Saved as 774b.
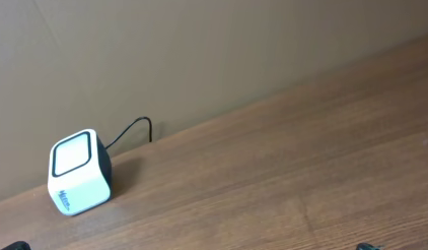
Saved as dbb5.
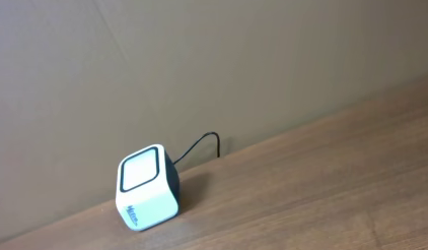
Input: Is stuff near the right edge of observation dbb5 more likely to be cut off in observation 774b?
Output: No
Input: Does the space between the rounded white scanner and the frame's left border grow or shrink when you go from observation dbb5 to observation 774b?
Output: Shrink
